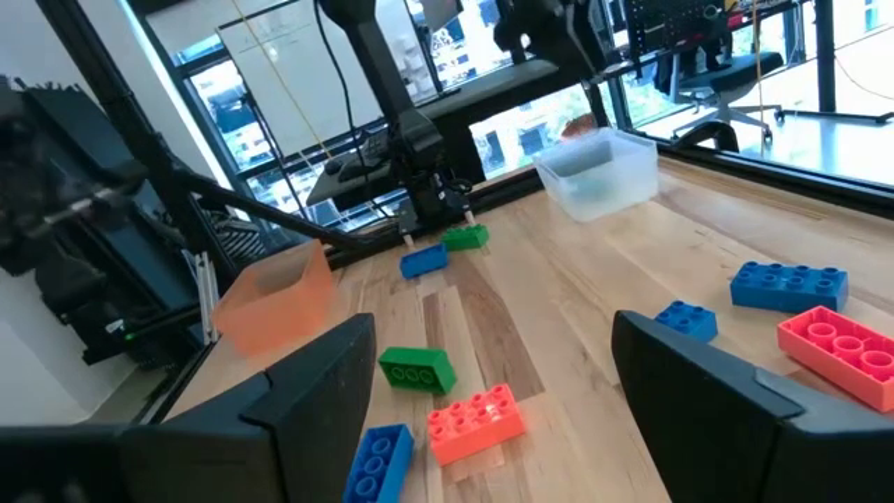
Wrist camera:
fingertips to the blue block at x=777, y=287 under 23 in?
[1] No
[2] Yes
[2]
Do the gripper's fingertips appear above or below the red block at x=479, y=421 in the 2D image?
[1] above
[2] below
[1]
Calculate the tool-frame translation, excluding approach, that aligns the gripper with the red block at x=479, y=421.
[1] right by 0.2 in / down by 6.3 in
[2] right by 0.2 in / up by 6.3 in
[1]
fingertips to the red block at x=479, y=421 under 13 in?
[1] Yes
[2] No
[1]
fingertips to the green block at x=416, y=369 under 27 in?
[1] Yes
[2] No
[1]
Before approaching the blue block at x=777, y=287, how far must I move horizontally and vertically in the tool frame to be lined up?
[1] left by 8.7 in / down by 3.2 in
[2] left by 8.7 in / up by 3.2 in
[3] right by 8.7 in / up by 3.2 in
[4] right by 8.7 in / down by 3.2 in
[4]
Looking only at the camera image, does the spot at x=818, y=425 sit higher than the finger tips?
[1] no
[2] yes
[1]
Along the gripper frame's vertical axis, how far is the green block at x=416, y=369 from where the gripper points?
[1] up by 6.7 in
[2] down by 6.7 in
[2]
